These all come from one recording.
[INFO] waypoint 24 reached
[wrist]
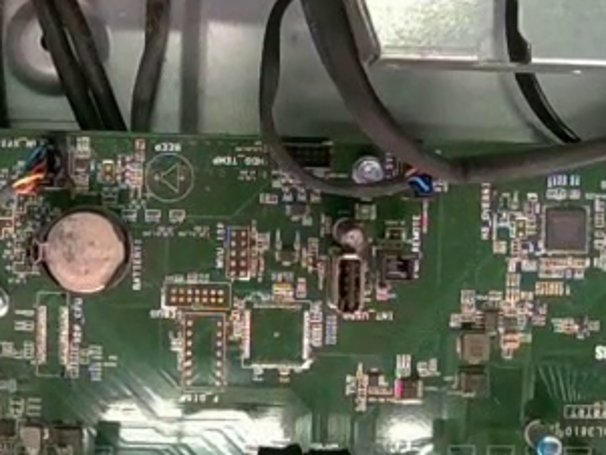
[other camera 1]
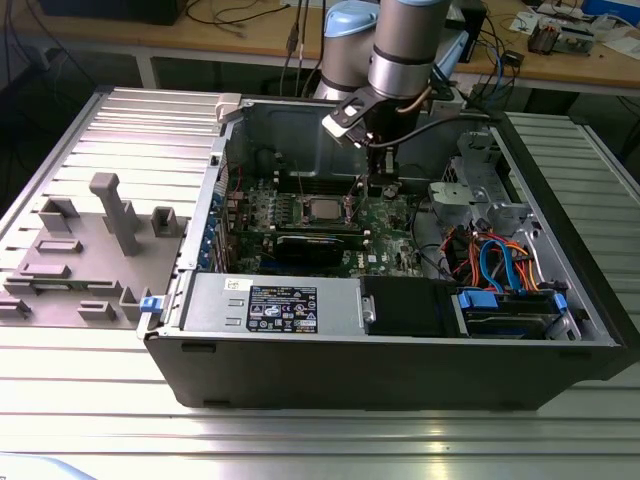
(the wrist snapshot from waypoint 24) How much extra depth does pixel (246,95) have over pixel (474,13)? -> ~9.3 cm
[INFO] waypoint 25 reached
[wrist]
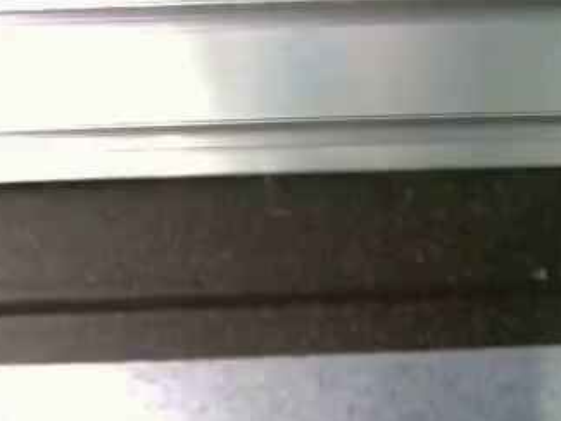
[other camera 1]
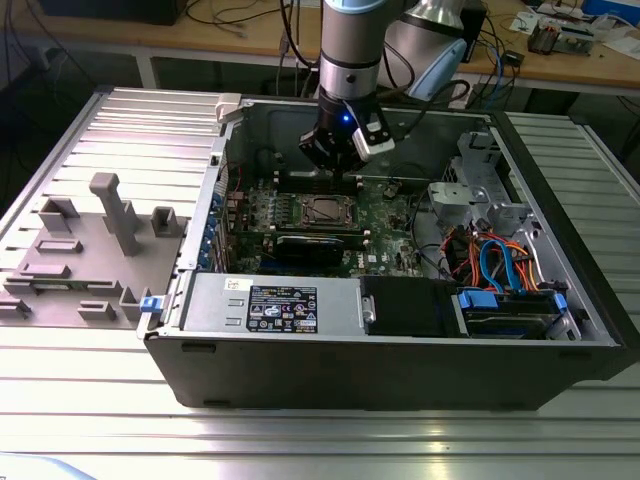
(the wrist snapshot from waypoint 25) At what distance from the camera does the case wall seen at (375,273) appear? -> ~4.4 cm
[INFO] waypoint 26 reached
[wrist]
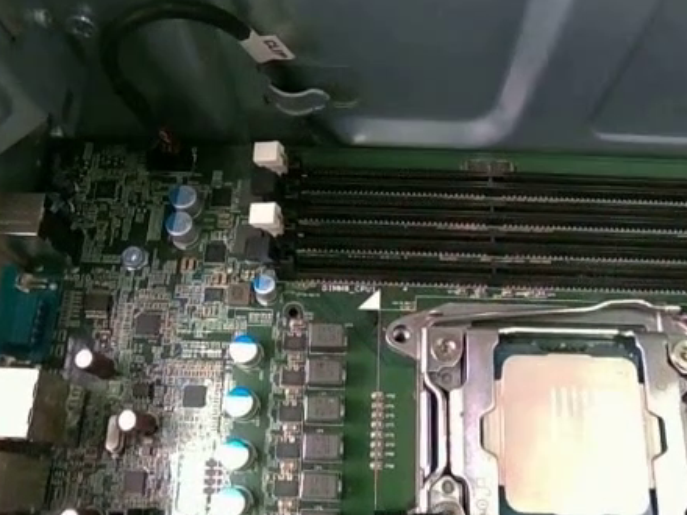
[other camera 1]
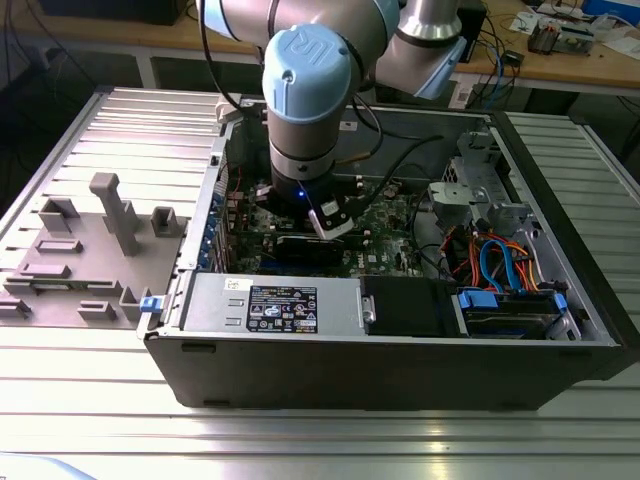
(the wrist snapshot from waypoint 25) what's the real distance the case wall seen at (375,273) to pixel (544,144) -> ~19.3 cm
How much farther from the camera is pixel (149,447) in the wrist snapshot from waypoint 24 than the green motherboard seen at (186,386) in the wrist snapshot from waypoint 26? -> 3.0 cm
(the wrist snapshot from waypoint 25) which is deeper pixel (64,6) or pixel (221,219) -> pixel (64,6)
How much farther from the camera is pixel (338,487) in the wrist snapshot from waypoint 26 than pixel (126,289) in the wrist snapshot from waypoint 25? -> 11.6 cm
